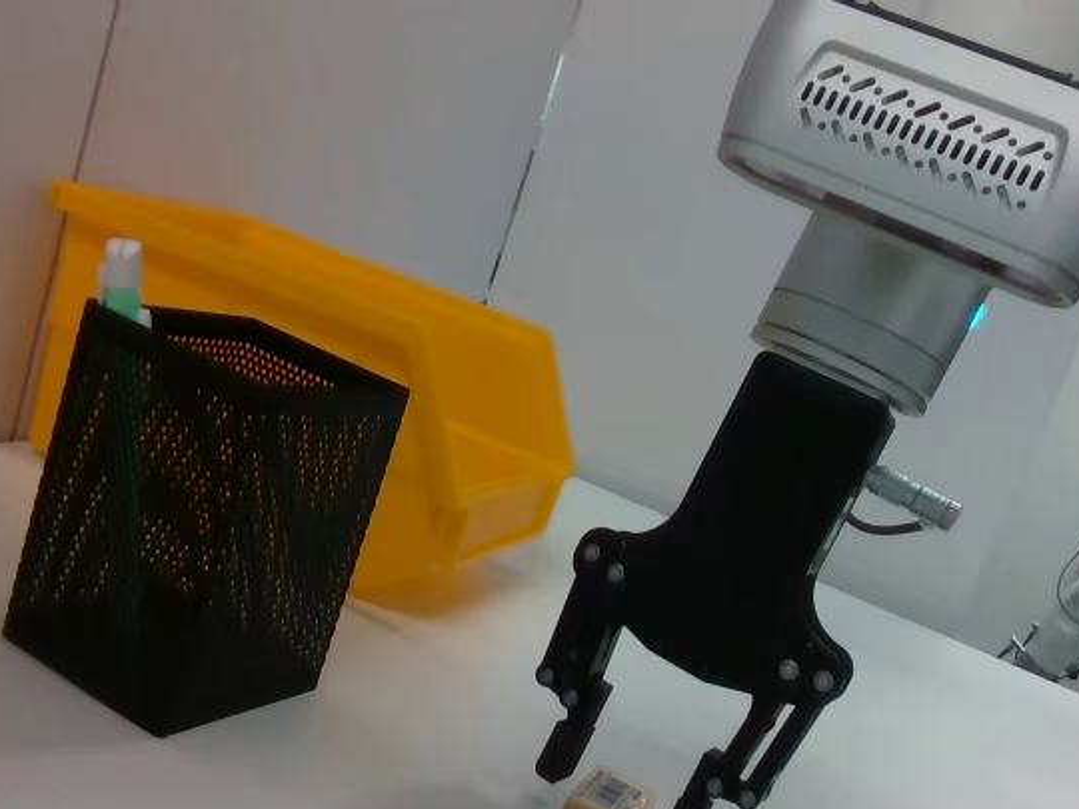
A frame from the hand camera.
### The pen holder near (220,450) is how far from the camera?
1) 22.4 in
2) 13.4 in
2)

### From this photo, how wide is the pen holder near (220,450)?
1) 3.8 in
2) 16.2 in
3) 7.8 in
1)

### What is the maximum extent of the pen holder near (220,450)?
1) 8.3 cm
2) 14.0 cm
2)

